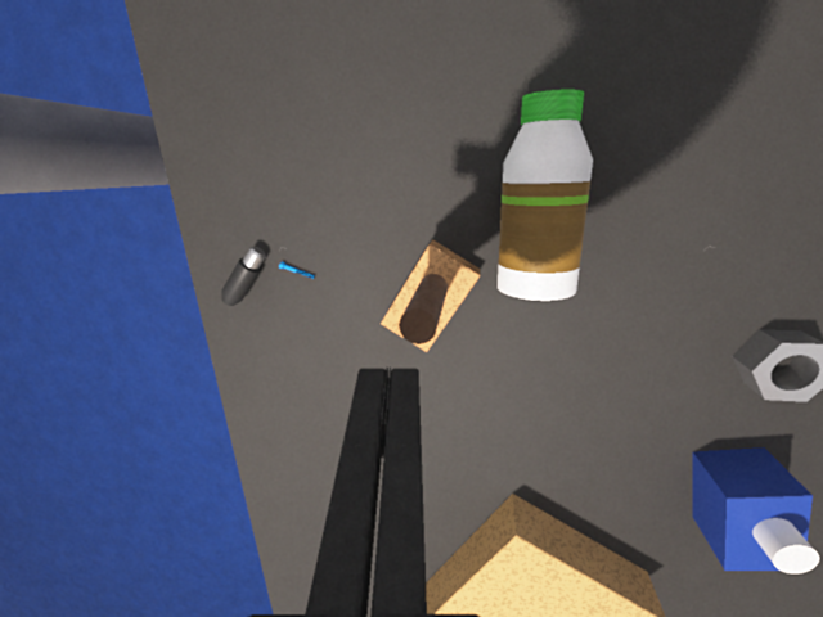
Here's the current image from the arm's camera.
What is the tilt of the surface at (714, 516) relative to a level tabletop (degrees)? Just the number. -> 90
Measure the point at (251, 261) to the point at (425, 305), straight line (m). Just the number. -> 0.147
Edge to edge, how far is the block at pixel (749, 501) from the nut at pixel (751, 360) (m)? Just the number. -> 0.051
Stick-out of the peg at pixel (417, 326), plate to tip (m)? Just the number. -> 0.067
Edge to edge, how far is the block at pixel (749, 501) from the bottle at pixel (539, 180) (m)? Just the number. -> 0.163
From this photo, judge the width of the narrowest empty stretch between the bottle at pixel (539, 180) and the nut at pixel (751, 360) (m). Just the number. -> 0.119
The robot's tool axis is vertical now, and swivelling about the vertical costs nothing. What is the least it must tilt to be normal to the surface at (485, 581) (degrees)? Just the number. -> 0
